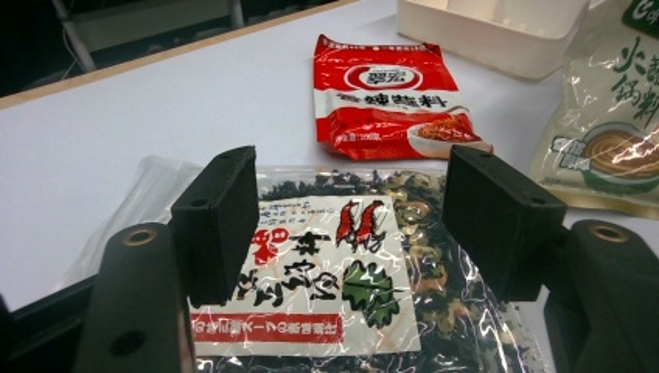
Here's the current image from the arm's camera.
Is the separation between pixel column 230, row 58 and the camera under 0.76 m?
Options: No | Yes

Yes

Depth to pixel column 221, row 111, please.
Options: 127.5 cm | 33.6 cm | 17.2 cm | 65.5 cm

33.6 cm

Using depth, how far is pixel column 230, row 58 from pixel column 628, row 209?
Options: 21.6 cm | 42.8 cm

42.8 cm

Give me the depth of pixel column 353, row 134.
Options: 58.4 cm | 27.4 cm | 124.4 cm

27.4 cm

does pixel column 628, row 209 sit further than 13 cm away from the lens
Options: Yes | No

Yes

